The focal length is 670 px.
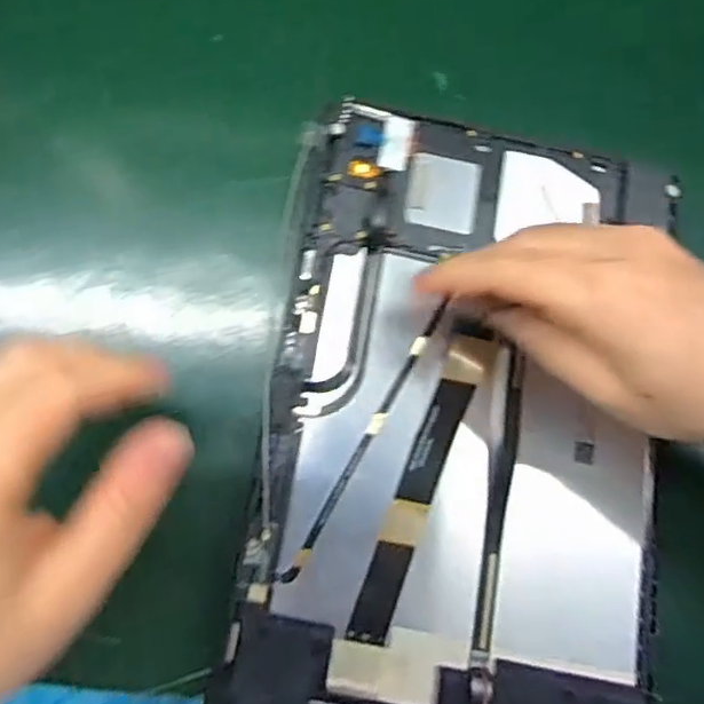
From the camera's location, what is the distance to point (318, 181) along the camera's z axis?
0.878 feet

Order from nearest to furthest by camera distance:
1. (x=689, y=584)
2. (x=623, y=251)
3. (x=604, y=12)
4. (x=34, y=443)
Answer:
1. (x=34, y=443)
2. (x=623, y=251)
3. (x=689, y=584)
4. (x=604, y=12)

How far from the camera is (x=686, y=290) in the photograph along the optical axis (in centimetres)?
18.6

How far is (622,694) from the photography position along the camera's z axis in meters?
0.265

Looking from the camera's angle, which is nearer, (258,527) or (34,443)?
(34,443)

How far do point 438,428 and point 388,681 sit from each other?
0.281 ft

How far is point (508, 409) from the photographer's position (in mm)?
264

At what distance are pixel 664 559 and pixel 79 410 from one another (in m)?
0.223

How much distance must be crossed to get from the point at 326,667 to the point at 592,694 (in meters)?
0.094

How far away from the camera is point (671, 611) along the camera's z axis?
279 millimetres

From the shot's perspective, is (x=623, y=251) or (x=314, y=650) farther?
(x=314, y=650)

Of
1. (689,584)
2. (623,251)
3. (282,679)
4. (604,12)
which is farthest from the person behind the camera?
(604,12)

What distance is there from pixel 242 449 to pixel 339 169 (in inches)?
4.56

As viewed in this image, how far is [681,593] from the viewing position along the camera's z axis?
0.278 m

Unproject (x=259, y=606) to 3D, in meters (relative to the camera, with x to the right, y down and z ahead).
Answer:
(-0.033, 0.085, 0.248)

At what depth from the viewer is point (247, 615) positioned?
0.812ft

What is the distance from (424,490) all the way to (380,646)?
5.3cm

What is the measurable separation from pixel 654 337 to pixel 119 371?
0.141 meters

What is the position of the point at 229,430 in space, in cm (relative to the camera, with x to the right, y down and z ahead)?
(-4.7, 2.9, 26.4)

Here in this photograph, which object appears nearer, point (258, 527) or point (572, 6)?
point (258, 527)

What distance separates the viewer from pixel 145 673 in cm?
25.4

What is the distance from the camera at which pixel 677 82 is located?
472 mm

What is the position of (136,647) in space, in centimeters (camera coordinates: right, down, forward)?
(-7.7, 10.2, 25.5)
